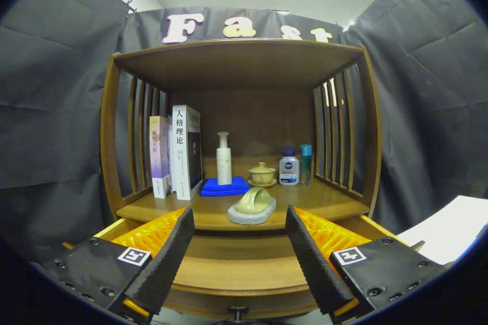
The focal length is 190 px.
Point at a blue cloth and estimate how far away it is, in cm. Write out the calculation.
Location: (235, 189)
Endpoints: (203, 188), (248, 184)
Span in the image = √((248 − 203)² + (188 − 184)²) = 45 px
Real span ≈ 12.3 cm
Distance = focal length × real span ÷ span in the image = 190 × 12.3 ÷ 45 = 51.9 cm
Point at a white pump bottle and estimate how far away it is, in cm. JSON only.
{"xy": [222, 151], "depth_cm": 55.1}
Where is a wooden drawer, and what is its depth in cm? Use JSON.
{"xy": [240, 268], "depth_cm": 28.4}
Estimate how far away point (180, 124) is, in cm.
44.5
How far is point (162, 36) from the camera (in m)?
1.130
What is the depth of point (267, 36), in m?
1.277
